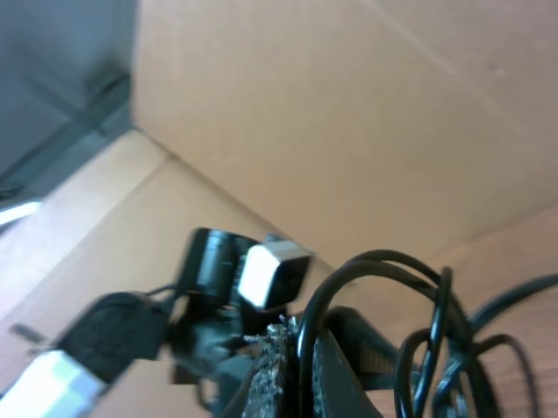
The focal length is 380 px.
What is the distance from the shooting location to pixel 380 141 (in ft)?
2.097

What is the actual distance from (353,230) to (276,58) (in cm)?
43.9

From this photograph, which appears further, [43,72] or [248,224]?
[43,72]

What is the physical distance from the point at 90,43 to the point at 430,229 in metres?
3.797

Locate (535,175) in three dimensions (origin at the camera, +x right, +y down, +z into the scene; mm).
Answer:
(383, -49, 530)

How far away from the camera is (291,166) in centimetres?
82.8

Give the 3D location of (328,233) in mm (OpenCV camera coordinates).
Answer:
(128, 64, 957)

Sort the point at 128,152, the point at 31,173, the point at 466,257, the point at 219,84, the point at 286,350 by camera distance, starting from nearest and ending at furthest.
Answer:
the point at 286,350
the point at 466,257
the point at 219,84
the point at 128,152
the point at 31,173

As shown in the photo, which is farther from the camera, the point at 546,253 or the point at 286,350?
the point at 546,253

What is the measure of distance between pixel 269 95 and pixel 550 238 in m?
0.517

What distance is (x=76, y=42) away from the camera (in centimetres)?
348.9

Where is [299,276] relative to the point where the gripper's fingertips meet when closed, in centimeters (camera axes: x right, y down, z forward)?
(0.8, 1.6, 18.4)

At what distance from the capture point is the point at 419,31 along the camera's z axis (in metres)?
0.467

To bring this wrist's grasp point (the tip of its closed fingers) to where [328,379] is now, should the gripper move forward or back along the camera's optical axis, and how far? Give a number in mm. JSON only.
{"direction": "back", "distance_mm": 28}

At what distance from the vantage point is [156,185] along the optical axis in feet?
3.695

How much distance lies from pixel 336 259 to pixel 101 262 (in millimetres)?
609

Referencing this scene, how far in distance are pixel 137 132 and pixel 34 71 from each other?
10.035ft

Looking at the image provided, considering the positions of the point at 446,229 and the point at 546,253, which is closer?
the point at 546,253

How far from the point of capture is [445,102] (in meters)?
0.521

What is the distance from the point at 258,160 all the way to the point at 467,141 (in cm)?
46.4

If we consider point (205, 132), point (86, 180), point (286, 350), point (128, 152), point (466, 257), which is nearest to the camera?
point (286, 350)

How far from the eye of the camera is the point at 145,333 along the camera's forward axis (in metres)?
0.312

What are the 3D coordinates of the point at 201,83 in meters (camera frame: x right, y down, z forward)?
(-0.153, -0.254, 0.774)

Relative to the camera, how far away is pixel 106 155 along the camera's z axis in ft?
3.700

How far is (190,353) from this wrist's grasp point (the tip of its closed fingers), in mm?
258

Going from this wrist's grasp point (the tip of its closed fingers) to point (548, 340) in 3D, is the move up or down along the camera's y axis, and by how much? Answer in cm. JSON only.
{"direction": "down", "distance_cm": 12.5}

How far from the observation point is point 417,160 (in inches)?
24.65
